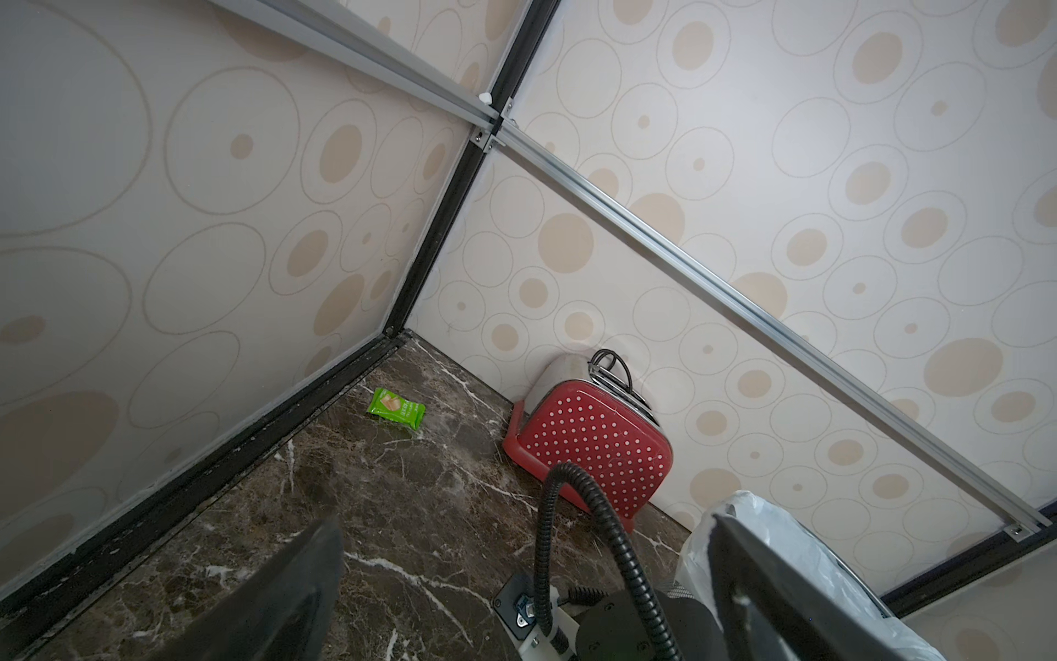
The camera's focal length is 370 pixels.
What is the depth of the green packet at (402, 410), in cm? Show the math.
True size ≈ 8.1 cm
Opposite edges: (372, 399), (421, 418)
Size in the image = sqrt((421 - 372)^2 + (418 - 399)^2) = 53 px
Distance = focal length * true size / size in the image = 370 * 8.1 / 53 = 56.5 cm
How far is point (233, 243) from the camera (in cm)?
30.9
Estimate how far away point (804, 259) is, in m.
0.629
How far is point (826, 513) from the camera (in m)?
0.779
